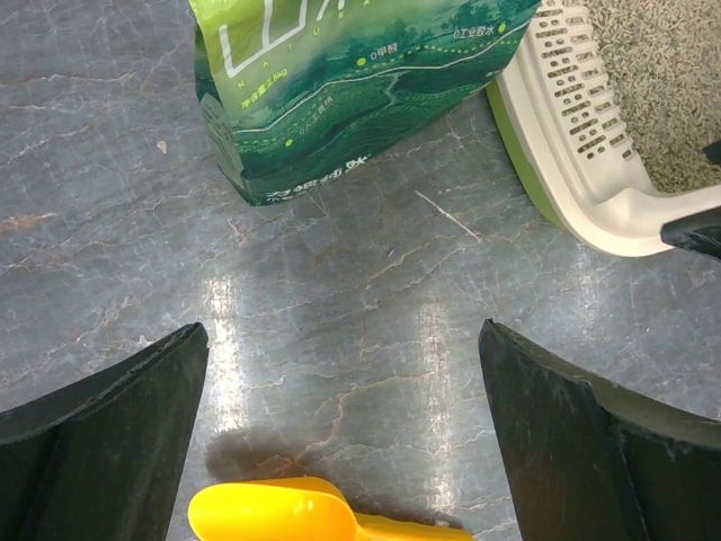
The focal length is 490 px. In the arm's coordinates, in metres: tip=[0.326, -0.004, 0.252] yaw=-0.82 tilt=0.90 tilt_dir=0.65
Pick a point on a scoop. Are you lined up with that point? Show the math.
Scoop: pixel (279, 510)
Where the gripper would land, going straight down: (305, 300)
Offset right in the image ≈ -0.020 m
Offset up in the image ≈ -0.150 m
Image right, in the arm's axes = (cos(yaw), sin(yaw)) = (cos(-0.82), sin(-0.82)) = (0.682, -0.731)
Image up, in the arm's axes = (-sin(yaw), cos(yaw)) = (0.731, 0.682)
Move = offset right · image right + offset up · image up = -0.020 · (0.682, -0.731) + (-0.150) · (0.731, 0.682) = (-0.123, -0.088) m
New position = tip + move = (0.326, -0.004) + (-0.123, -0.088) = (0.203, -0.092) m
Distance to move = √((-0.123)² + (-0.088)²) = 0.151 m
Lined up (within 0.02 m)? 0.151 ≥ 0.02, so no
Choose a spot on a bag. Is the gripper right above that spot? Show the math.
Bag: pixel (329, 76)
Where the gripper would land, going straight down: (305, 300)
Offset right in the image ≈ 0.004 m
Offset up in the image ≈ 0.114 m
Image right, in the arm's axes = (cos(yaw), sin(yaw)) = (cos(-0.82), sin(-0.82)) = (0.682, -0.731)
Image up, in the arm's axes = (-sin(yaw), cos(yaw)) = (0.731, 0.682)
Move = offset right · image right + offset up · image up = 0.004 · (0.682, -0.731) + 0.114 · (0.731, 0.682) = (0.086, 0.075) m
New position = tip + move = (0.326, -0.004) + (0.086, 0.075) = (0.412, 0.071) m
Distance to move = √(0.086² + 0.075²) = 0.114 m
Lined up (within 0.02 m)? 0.114 ≥ 0.02, so no
